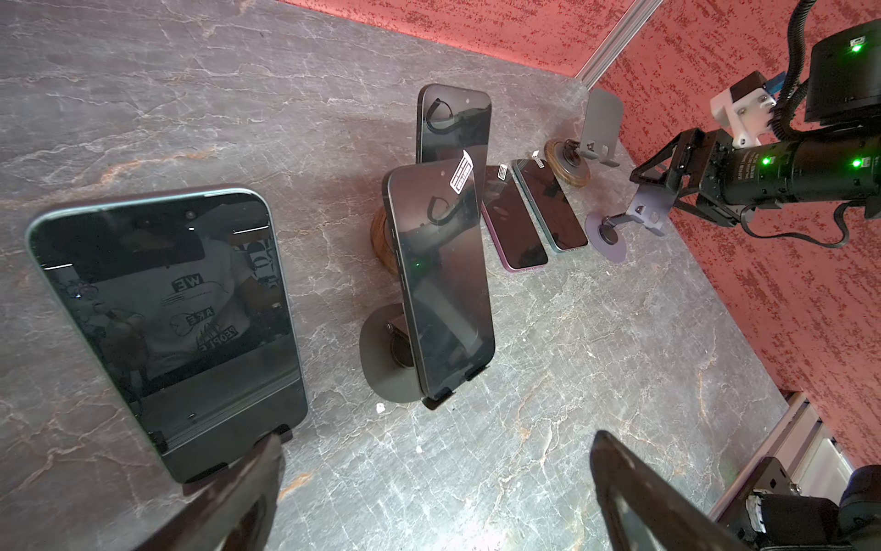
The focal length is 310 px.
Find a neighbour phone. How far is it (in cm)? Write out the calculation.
Pixel: (533, 175)
Endpoints: (525, 159), (572, 248)
Apparent size = √((572 − 525)² + (248 − 159)²) = 101 px
Real size ≈ 14.5 cm
Distance = focal length × real size ÷ apparent size = 310 × 14.5 ÷ 101 = 44.5 cm
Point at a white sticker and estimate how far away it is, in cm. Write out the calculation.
Pixel: (457, 182)
Endpoints: (454, 190), (469, 156)
Apparent size = √((469 − 454)² + (190 − 156)²) = 37 px
Real size ≈ 2.5 cm
Distance = focal length × real size ÷ apparent size = 310 × 2.5 ÷ 37 = 20.9 cm
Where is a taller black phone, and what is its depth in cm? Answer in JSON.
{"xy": [454, 109], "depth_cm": 24.3}
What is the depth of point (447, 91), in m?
0.233
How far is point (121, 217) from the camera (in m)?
0.107
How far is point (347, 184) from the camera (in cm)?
32.9
